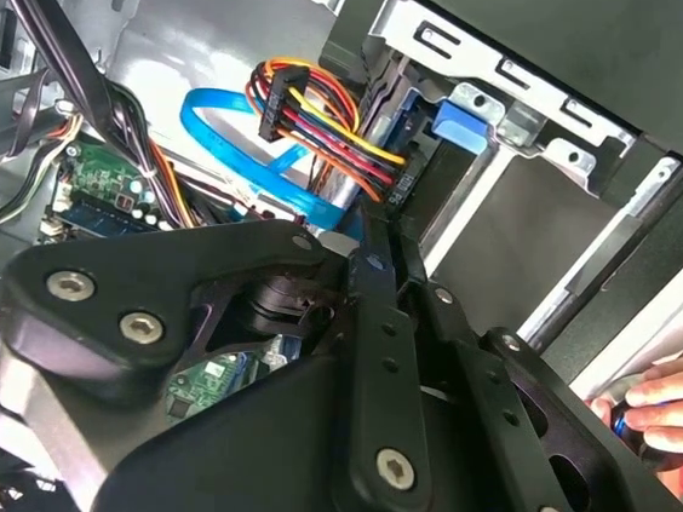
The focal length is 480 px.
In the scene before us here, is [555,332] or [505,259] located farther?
[505,259]

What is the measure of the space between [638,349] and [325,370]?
38.8 centimetres

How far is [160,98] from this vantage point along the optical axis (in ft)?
0.983

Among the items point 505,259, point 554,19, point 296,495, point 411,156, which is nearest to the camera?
point 296,495

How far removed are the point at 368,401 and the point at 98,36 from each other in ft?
0.768

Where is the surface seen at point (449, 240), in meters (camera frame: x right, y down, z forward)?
(0.038, -0.005, 0.168)

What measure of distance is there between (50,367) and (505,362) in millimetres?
91

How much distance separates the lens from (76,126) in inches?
10.94

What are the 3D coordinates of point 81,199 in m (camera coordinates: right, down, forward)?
(-0.167, -0.037, 0.310)

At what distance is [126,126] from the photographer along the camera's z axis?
8.94 inches

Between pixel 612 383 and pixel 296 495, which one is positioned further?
pixel 612 383

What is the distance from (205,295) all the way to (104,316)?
0.073 feet

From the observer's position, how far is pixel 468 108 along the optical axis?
144 mm

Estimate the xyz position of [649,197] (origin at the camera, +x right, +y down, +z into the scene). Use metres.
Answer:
(0.095, -0.018, 0.145)

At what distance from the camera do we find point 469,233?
0.304 meters

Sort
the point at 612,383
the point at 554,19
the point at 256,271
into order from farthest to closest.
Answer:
the point at 612,383, the point at 554,19, the point at 256,271

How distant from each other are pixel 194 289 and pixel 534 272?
0.523ft

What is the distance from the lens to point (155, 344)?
68 mm

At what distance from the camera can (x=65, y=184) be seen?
0.309 metres

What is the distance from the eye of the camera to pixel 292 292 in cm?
10.9

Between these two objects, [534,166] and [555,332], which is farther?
[534,166]

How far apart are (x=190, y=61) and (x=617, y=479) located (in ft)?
0.962

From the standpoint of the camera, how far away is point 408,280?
0.130 m
